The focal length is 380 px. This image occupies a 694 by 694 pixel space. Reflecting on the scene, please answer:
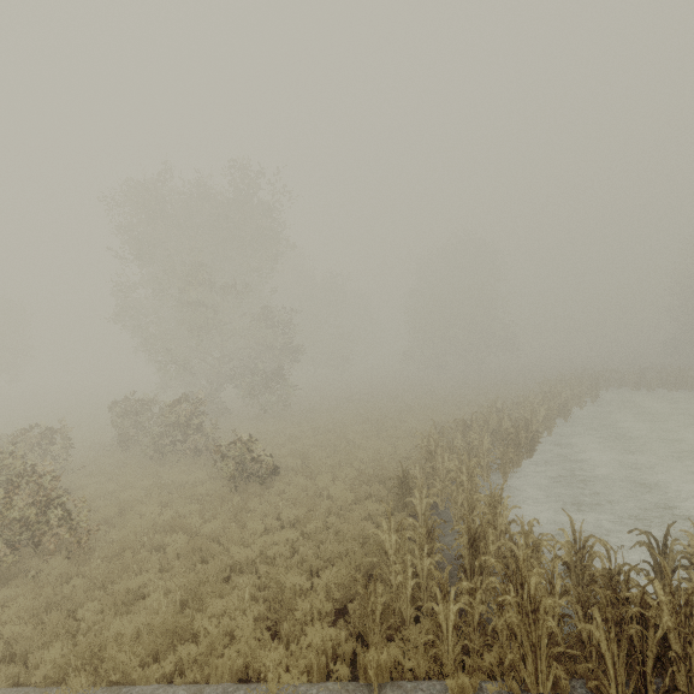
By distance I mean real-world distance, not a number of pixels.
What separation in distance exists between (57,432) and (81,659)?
11504mm

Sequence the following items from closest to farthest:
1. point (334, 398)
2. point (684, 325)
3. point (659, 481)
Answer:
1. point (659, 481)
2. point (334, 398)
3. point (684, 325)

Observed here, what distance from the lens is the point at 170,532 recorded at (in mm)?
10528

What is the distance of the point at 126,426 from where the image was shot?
1823 cm

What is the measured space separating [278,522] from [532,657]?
683 cm

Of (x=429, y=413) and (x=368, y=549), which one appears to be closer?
(x=368, y=549)

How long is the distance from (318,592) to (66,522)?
6.23 m

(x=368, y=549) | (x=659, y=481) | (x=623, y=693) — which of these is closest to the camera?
(x=623, y=693)

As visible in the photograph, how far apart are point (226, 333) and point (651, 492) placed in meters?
23.4

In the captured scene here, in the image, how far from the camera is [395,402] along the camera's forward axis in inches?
1172

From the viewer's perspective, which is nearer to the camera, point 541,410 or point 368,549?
point 368,549

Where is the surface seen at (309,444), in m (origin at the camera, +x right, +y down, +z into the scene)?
(-1.84, 4.71, 18.64)

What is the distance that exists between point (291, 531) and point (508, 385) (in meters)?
30.7

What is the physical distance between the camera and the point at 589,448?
59.1ft

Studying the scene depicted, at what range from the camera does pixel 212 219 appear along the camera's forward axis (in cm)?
2564

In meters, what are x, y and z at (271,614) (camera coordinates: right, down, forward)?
(-1.47, 5.13, 7.43)

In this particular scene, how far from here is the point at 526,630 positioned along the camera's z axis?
524cm

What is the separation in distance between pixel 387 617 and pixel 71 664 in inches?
203

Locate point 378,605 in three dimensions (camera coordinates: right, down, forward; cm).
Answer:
(51, 431, 651)

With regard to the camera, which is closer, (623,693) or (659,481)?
(623,693)

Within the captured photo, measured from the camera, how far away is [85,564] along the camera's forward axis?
866 centimetres
